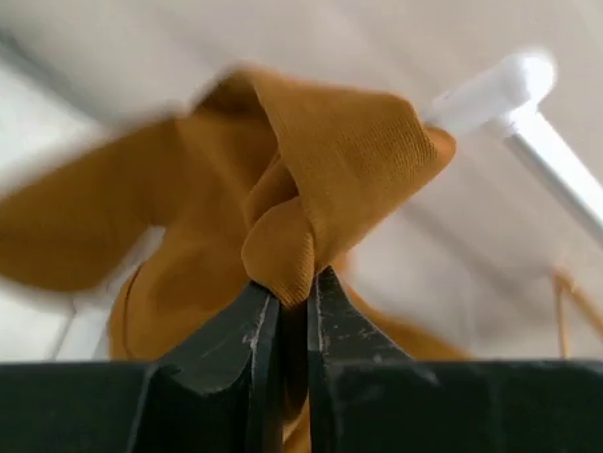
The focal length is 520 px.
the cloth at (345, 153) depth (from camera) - 0.136 metres
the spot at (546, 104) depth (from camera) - 0.524 metres
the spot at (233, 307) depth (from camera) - 0.107 metres
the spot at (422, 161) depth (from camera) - 0.136 metres
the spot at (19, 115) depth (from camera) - 0.592 metres
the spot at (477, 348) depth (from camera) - 1.009 metres
